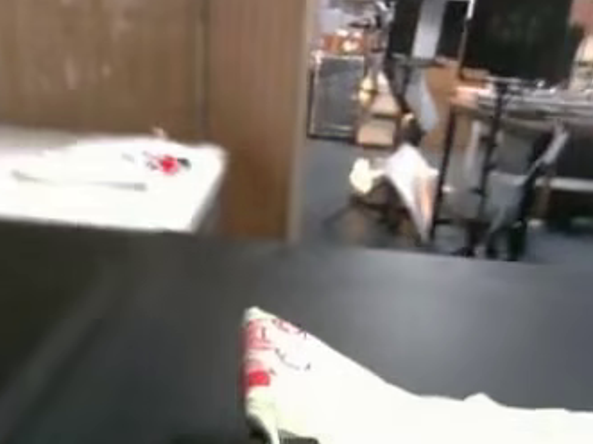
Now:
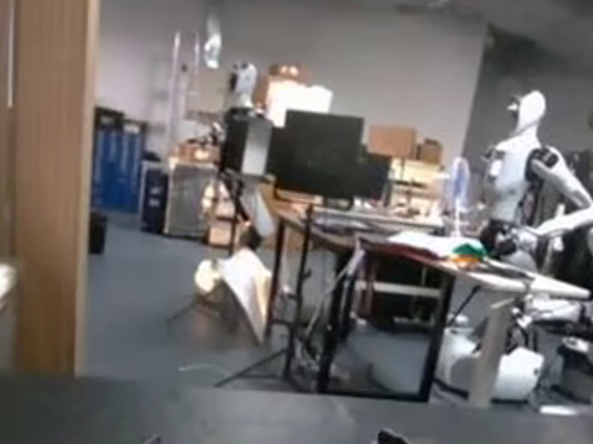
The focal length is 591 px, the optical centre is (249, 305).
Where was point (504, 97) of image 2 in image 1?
out of view
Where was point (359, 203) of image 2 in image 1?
[541, 86]
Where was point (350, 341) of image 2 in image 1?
[528, 242]
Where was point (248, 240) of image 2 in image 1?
[409, 136]
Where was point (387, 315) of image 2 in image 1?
[565, 216]
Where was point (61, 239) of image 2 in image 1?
[267, 120]
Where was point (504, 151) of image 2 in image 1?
out of view
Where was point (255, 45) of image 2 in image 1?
out of view
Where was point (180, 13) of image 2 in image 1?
out of view
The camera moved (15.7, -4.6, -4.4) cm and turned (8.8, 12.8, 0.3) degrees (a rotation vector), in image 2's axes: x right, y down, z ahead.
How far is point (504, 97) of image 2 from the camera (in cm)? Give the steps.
Match in image 1: out of view, so can't triangulate
Depth by eye ≈ 711.6 cm
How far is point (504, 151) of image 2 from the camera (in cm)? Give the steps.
Match in image 1: out of view, so can't triangulate
Depth by eye ≈ 281.3 cm
